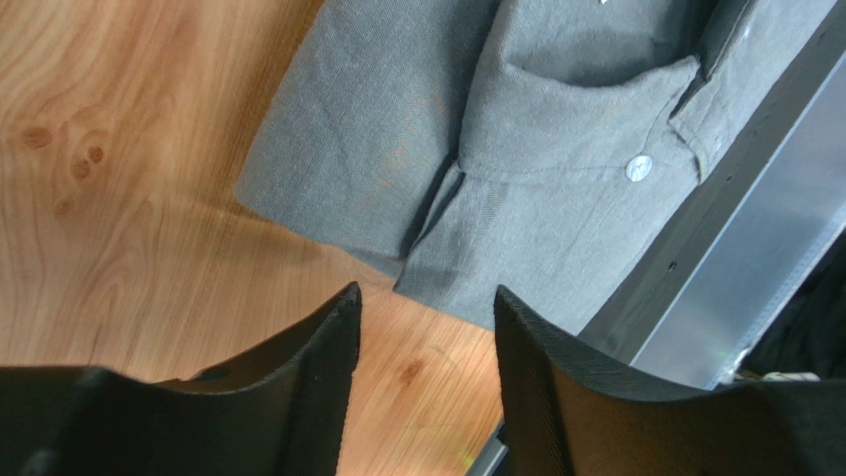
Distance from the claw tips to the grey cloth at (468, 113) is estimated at 63mm.
